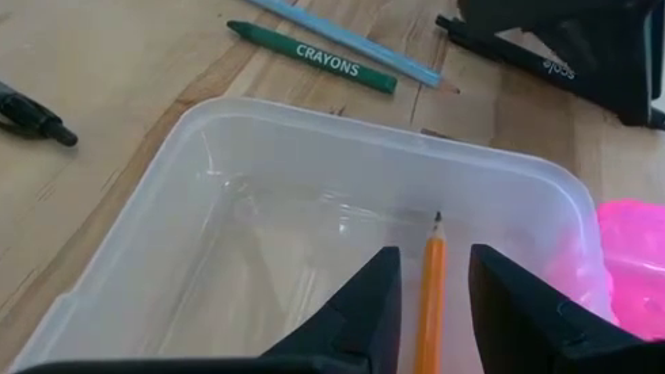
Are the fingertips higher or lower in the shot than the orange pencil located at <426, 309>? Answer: higher
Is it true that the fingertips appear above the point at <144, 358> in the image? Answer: yes
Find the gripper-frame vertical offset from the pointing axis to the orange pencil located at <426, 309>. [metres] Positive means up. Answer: -0.032
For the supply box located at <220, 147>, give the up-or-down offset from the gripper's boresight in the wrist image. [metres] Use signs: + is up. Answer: 0.016
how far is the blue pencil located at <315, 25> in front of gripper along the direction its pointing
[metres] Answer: 0.147
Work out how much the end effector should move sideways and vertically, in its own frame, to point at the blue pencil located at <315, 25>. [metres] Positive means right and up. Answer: [-0.049, 0.055]
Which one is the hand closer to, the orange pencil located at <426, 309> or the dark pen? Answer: orange pencil
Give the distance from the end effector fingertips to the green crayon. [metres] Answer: 0.138
